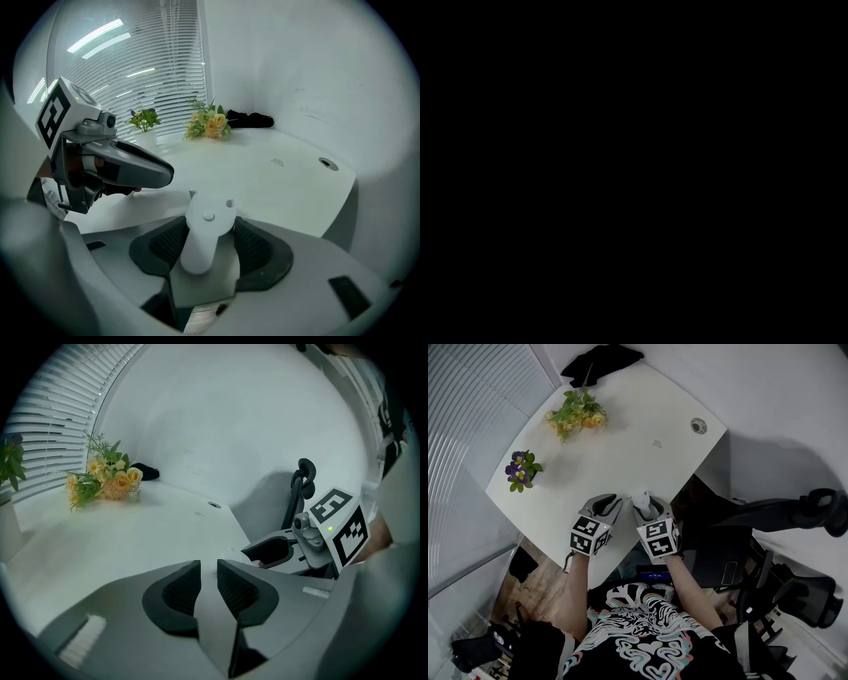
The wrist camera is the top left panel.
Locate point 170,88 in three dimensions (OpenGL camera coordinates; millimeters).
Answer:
(-216, 424, -418)

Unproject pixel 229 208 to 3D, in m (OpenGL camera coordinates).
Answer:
(0.019, -0.042, -0.098)

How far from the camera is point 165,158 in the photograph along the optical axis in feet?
0.86

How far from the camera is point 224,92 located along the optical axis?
1.523ft

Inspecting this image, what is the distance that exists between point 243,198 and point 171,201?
0.11 meters

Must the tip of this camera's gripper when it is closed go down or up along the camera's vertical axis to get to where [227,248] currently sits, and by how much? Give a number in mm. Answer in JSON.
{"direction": "down", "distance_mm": 32}

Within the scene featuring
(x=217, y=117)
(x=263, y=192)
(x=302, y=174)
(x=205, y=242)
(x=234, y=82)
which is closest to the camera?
(x=205, y=242)

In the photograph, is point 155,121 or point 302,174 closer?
point 302,174

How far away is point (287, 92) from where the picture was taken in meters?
0.32

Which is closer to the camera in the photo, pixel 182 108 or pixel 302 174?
pixel 302 174

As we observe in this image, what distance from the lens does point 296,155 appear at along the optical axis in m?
0.22

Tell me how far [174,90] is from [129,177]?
1.832 ft

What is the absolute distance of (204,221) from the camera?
0.310ft

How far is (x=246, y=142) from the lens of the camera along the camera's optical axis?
1.040 ft

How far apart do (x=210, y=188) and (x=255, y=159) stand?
0.13m

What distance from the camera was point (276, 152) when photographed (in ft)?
0.81

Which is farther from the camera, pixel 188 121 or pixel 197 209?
pixel 188 121

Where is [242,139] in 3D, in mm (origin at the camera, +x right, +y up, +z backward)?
(112, 104, -339)

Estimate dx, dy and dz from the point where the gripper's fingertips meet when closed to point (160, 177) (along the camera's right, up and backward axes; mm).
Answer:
(-54, 41, -2)

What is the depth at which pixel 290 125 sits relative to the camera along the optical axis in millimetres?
361

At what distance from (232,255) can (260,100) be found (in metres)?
0.69

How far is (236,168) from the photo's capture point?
7.88 inches

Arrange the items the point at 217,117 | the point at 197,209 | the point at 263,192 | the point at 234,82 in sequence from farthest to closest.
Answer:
the point at 234,82
the point at 217,117
the point at 263,192
the point at 197,209

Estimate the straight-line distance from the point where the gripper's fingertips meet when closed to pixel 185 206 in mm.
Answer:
39

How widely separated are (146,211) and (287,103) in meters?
0.61

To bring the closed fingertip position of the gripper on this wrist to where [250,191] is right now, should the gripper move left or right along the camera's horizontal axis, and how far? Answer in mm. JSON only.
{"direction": "right", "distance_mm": 68}

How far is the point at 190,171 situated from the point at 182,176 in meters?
0.02
